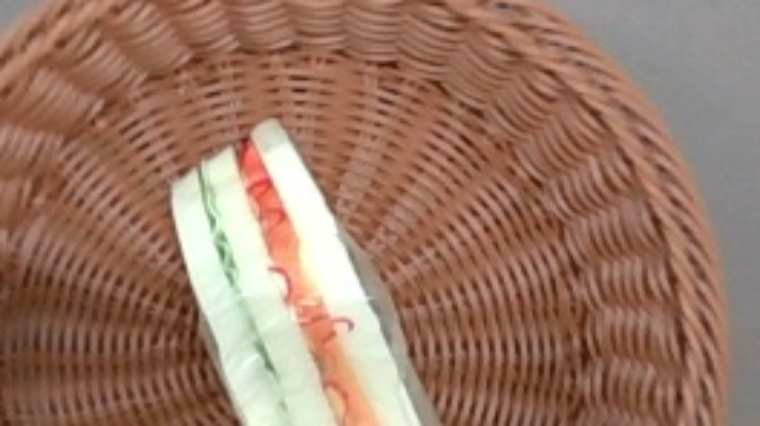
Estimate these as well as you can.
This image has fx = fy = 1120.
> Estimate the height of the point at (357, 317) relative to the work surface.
It's 9.1 cm up.
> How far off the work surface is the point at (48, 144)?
It's 2.0 cm up.
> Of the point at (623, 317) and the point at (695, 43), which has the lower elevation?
The point at (695, 43) is lower.
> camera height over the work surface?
It's 41.9 cm up.
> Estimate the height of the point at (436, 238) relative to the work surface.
It's 1.6 cm up.
